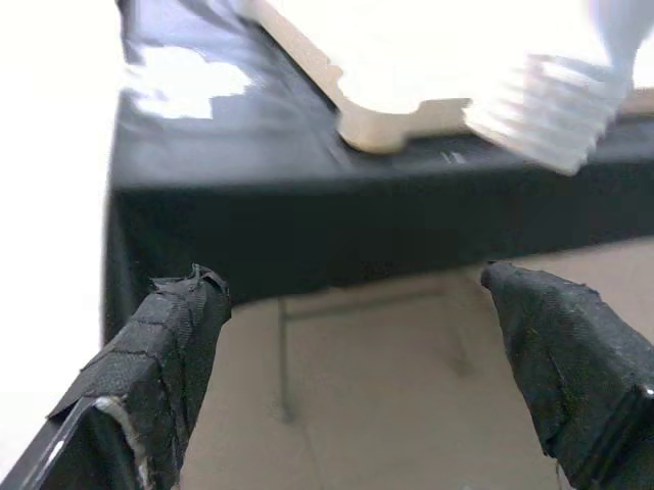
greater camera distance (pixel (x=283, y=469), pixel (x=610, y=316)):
pixel (x=283, y=469)
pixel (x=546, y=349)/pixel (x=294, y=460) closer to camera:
pixel (x=546, y=349)
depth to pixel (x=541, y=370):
8.0 cm
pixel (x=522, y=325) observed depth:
8.8 cm
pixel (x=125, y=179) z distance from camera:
25.5 cm
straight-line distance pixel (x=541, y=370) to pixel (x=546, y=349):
0.4 cm
